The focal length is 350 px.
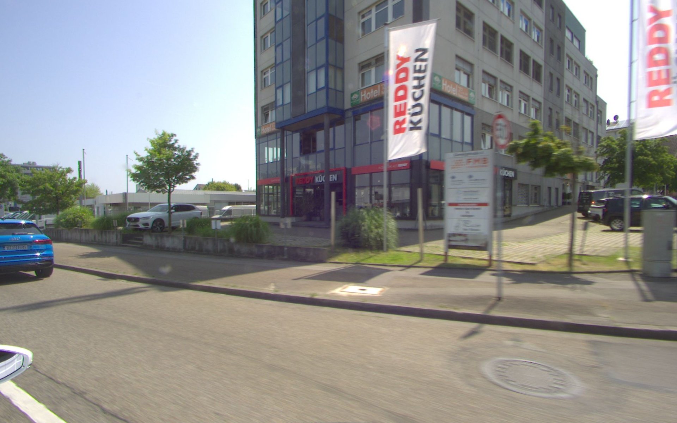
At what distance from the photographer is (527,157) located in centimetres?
886

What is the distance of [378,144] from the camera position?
2071cm

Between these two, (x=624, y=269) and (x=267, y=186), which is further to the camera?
(x=267, y=186)

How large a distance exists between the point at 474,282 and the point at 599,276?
2.85m

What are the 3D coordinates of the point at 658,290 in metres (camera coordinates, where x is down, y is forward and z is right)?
(1.24, 6.16, 5.67)

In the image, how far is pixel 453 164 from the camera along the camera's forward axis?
9.25 m

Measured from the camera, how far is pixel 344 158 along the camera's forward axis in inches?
906

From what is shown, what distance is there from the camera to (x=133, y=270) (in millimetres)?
9324

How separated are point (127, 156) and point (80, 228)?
11.2 metres

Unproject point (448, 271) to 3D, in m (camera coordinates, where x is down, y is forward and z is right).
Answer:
(1.25, 8.37, 2.65)

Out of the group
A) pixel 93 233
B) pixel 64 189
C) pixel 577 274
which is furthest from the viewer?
pixel 64 189

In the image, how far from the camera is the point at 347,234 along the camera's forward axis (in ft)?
39.1

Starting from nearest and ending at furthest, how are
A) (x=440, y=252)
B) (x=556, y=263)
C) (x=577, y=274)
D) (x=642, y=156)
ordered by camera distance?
(x=577, y=274)
(x=556, y=263)
(x=440, y=252)
(x=642, y=156)

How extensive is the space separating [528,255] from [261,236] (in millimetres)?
8654

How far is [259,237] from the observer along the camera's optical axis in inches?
487

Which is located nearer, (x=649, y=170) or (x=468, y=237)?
(x=468, y=237)

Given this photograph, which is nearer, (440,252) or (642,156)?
(440,252)

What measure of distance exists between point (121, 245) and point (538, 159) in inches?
742

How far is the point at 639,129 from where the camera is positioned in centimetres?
882

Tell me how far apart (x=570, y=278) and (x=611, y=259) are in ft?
9.78

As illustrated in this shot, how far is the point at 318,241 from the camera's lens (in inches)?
576

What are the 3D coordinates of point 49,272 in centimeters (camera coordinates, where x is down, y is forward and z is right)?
(138, 914, -763)

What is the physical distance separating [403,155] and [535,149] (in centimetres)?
357
